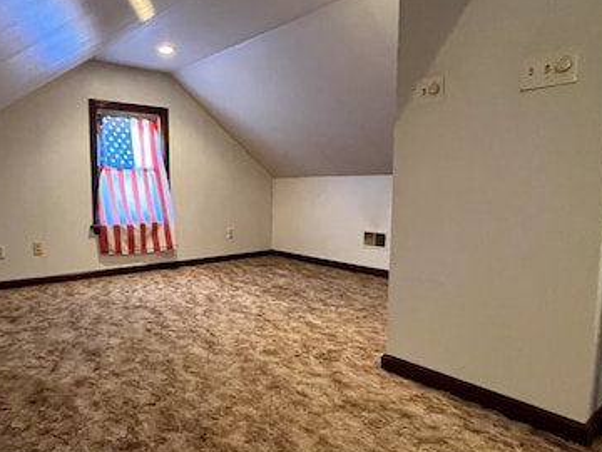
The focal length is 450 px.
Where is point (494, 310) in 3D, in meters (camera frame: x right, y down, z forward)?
(0.72, 0.33, 1.87)

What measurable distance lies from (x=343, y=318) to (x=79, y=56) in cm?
228

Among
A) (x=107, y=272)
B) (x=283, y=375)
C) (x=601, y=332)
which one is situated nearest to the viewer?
(x=601, y=332)

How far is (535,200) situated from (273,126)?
3.17 m

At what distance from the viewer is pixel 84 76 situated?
3.85m

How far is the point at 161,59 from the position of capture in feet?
13.1

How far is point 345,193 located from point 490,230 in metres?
3.06

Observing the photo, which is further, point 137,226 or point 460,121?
point 137,226

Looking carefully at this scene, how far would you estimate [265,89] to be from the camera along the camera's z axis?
13.5 ft

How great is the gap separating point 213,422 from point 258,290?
2.14 metres

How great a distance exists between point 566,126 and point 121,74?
3.77 metres

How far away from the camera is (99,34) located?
1879 mm

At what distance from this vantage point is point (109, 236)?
4072 millimetres

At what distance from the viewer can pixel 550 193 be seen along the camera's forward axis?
173 centimetres

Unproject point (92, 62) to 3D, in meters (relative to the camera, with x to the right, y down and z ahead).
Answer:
(-1.96, -1.53, 3.90)

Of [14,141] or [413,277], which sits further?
[14,141]

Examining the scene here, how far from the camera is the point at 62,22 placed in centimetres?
131

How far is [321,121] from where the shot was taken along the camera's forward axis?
13.8ft

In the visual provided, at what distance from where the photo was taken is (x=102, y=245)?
4.06 m

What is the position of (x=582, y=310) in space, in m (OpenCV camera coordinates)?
(0.92, 0.29, 1.69)

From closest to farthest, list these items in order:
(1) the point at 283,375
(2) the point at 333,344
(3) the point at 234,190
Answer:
(1) the point at 283,375 < (2) the point at 333,344 < (3) the point at 234,190

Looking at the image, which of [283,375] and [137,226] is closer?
[283,375]

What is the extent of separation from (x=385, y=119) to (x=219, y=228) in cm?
224
